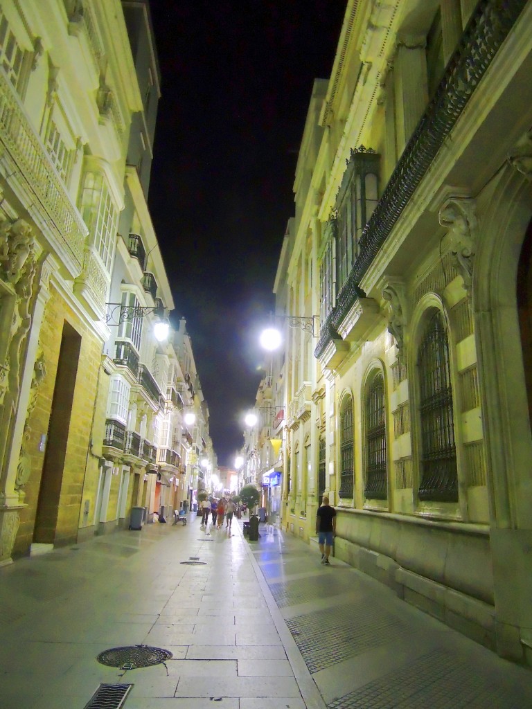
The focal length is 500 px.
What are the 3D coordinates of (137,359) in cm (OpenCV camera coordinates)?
(-574, 20, 2225)

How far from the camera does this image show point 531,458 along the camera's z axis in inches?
211

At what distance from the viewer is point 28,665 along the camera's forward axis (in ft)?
14.6

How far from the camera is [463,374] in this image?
265 inches

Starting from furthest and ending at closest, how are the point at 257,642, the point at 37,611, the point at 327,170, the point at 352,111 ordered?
1. the point at 327,170
2. the point at 352,111
3. the point at 37,611
4. the point at 257,642

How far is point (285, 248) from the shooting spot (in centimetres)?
3425

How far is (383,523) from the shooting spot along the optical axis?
9.57 m

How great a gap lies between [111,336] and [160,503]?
2039 cm

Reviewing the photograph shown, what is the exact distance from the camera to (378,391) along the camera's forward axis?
11.4 m

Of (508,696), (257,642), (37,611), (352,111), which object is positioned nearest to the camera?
(508,696)

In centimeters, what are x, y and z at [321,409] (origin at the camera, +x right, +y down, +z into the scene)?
(205, 205, 1853)

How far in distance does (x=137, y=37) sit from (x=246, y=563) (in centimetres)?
2082

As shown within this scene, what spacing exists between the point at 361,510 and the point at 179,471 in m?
34.8

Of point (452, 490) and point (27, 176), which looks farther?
point (27, 176)

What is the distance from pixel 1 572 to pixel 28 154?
7795mm

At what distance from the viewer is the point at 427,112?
6734mm

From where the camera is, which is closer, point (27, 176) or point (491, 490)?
point (491, 490)

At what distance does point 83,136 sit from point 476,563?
13631mm

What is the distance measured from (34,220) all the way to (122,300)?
10.2 m

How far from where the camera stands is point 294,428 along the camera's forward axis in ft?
81.8

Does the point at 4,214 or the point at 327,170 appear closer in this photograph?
the point at 4,214

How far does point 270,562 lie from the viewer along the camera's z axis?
12.7 meters

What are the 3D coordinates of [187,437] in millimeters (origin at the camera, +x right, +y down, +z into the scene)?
(-7783, 8263, 49344)
